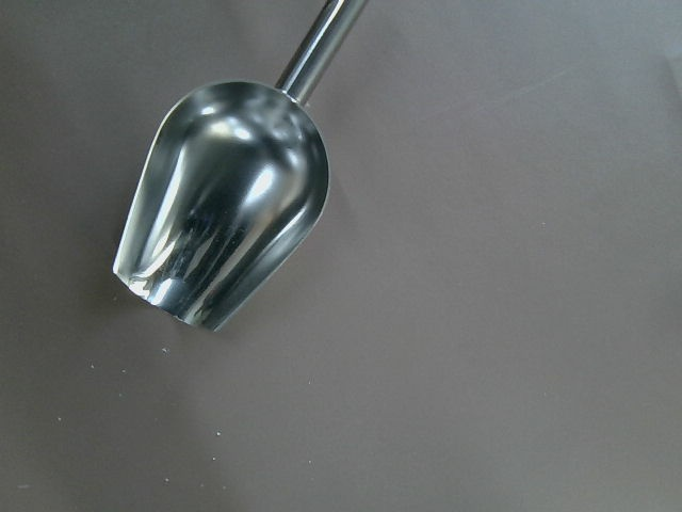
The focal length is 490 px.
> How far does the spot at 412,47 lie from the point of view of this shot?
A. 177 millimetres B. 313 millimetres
B
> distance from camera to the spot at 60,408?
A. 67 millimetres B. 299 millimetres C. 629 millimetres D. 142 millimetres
B
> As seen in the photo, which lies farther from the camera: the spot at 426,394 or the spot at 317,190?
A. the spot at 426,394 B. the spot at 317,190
A
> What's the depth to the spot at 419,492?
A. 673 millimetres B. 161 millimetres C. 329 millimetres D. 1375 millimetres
C
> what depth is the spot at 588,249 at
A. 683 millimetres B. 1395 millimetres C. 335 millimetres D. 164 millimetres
C
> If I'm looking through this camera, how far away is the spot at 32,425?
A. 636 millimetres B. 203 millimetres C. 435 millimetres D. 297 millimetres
D
